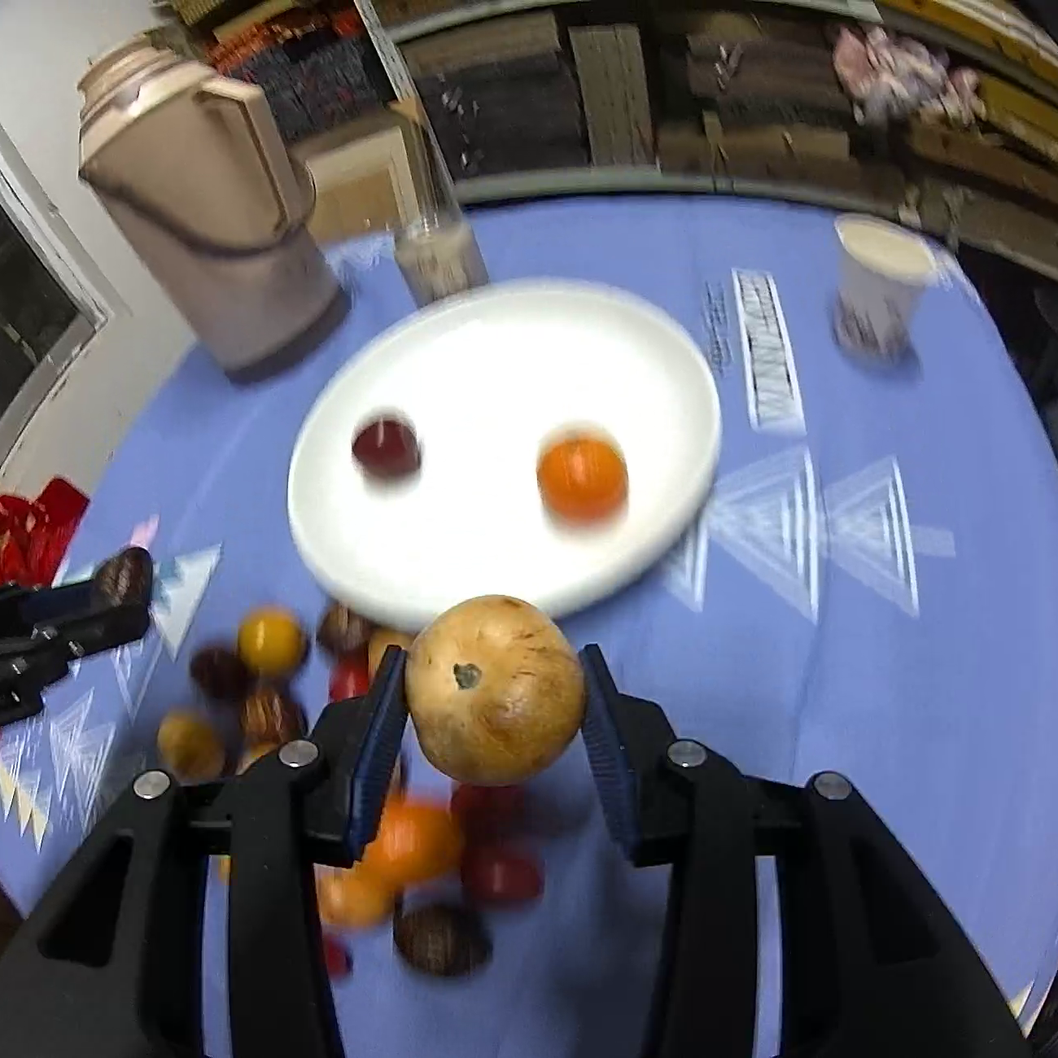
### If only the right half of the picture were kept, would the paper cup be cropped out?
No.

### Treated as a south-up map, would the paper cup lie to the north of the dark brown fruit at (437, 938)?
No.

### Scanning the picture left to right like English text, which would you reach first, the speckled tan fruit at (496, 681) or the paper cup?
The speckled tan fruit.

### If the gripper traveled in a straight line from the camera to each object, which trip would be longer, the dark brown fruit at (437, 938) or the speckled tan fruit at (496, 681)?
The dark brown fruit.

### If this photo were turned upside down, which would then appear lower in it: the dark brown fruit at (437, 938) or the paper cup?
The paper cup.

